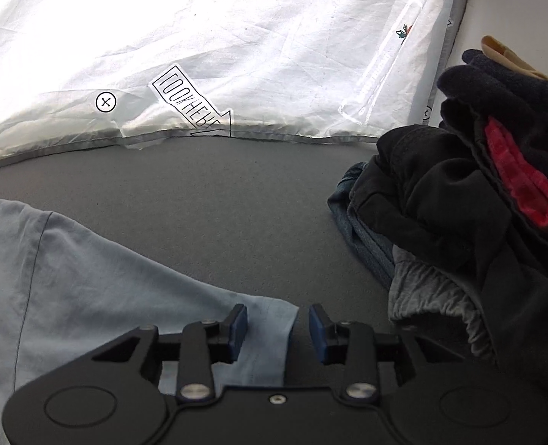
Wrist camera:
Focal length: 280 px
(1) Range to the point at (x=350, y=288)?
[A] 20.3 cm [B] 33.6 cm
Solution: A
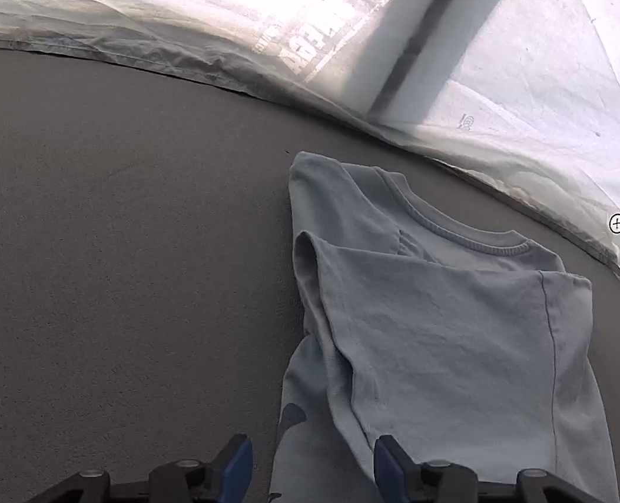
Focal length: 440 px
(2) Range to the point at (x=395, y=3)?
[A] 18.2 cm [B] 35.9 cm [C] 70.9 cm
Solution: B
